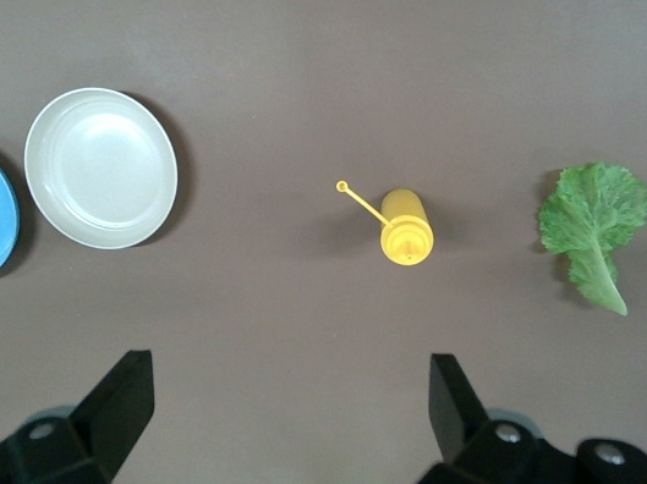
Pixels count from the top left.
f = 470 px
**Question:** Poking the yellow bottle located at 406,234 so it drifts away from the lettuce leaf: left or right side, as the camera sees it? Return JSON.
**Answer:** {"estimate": "right"}

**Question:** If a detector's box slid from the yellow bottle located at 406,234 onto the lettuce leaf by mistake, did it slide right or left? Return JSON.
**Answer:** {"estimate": "right"}

